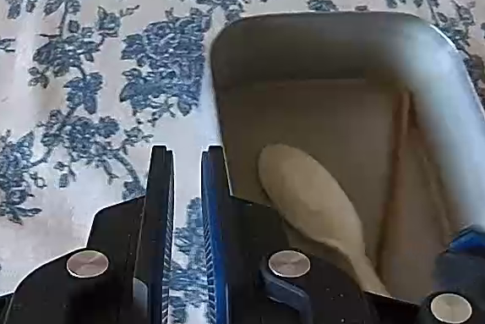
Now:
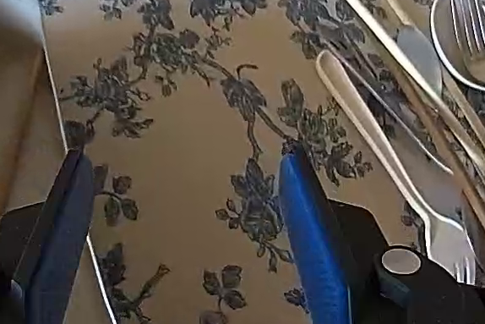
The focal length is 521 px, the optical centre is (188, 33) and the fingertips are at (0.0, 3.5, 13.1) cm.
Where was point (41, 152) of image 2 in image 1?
[410, 188]
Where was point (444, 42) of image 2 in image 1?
out of view
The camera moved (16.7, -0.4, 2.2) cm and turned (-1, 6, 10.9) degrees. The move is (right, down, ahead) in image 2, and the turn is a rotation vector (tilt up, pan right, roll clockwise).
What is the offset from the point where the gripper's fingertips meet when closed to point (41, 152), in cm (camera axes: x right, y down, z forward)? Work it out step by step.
Same point in image 1: (410, 188)
Lens distortion: too large to triangulate
Depth ≈ 22.8 cm
Right of the camera ≈ -6.7 cm
Down from the camera ≈ 5.5 cm
Offset = (right, down, depth) − fingertips = (-6.7, 5.5, 22.8) − (0.0, 3.5, 13.1) = (-6.7, 2.0, 9.7) cm
Between the fingers? no
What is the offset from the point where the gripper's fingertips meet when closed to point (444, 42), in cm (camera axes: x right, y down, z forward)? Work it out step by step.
Same point in image 1: out of view, so can't triangulate
Depth ≈ 25.7 cm
Right of the camera ≈ 13.8 cm
Down from the camera ≈ 0.5 cm
Offset = (right, down, depth) − fingertips = (13.8, 0.5, 25.7) − (0.0, 3.5, 13.1) = (13.8, -3.0, 12.6) cm
Between the fingers? no
